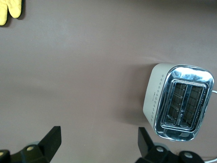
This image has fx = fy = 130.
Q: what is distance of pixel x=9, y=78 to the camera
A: 0.582 m.
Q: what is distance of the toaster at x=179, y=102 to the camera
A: 0.421 m.
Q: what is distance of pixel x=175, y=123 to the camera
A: 0.424 m.
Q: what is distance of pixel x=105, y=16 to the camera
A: 0.534 m.
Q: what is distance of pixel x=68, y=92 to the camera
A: 0.589 m.
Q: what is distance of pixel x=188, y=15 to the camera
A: 0.530 m.
